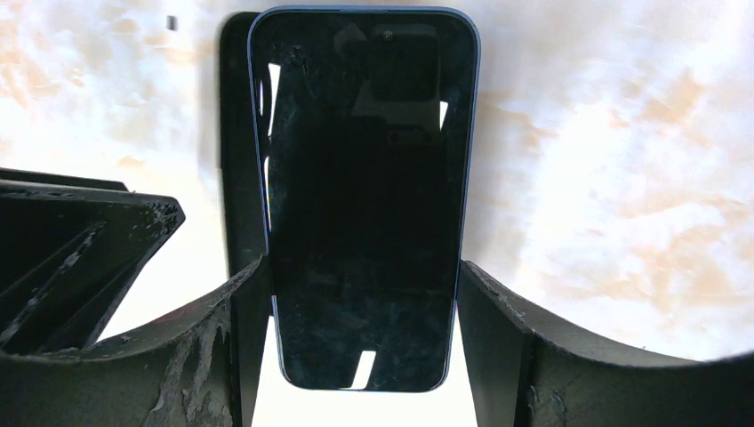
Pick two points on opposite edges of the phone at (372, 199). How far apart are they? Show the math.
True span ≈ 6.9 cm
Edge pixels: (265, 198), (464, 200)
Apparent span = √((464 − 265)² + (200 − 198)²) = 199 px
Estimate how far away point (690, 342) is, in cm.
17.9
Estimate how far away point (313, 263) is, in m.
0.141
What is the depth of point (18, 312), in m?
0.110
